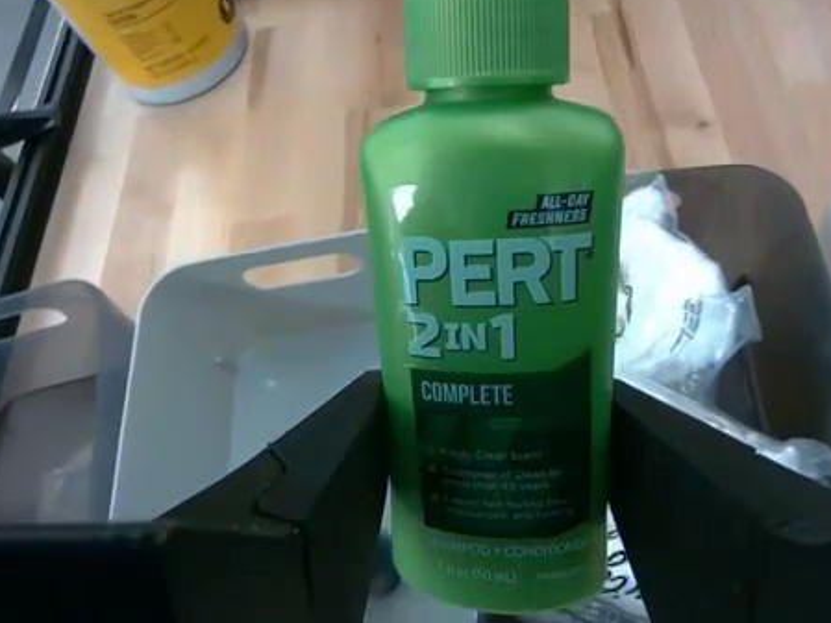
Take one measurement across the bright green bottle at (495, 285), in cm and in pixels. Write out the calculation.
Physical span ≈ 3.5 cm
Edges: (374, 285), (617, 285)
Span in the image = 617 - 374 = 243 px
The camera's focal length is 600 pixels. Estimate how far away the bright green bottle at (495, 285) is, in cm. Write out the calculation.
Distance = focal length × physical span / span in the image = 600 × 3.5 / 243 = 8.6 cm
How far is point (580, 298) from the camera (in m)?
0.082
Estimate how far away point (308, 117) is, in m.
0.415
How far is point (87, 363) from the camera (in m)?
0.347
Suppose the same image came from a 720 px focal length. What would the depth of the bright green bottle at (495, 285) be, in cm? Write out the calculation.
Distance = focal length × physical span / span in the image = 720 × 3.5 / 243 = 10.4 cm
